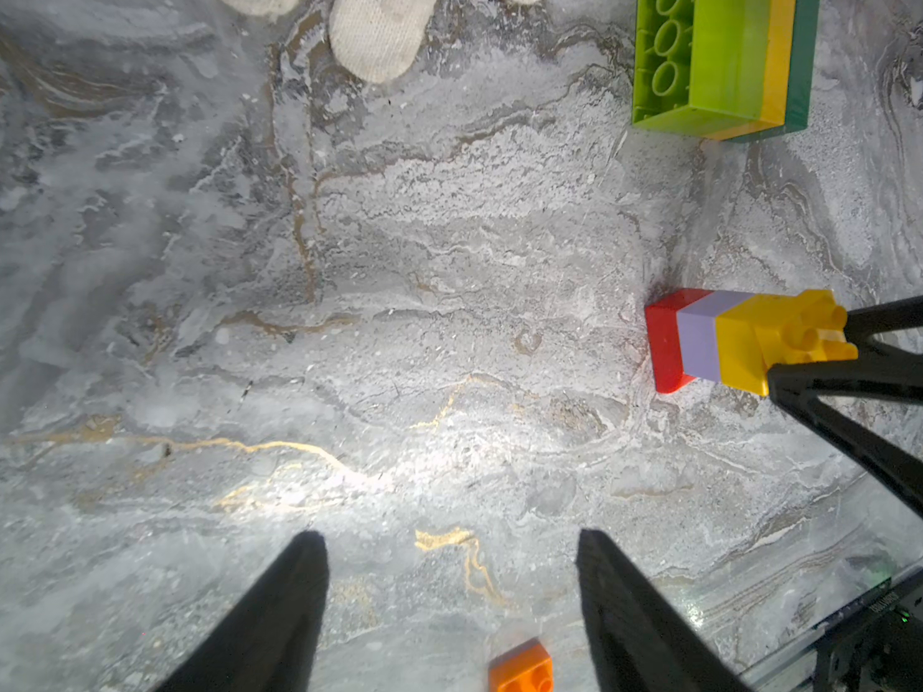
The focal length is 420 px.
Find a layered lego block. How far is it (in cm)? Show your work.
Location: (719, 335)
Endpoints: (750, 391), (751, 293)
Size in the image = √((751 - 750)² + (391 - 293)²) = 98 px
True size ≈ 4.3 cm
Depth = focal length · true size / size in the image = 420 · 4.3 / 98 = 18.4 cm
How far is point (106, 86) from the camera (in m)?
0.122
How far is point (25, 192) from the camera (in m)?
0.117
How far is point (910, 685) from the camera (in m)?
0.356
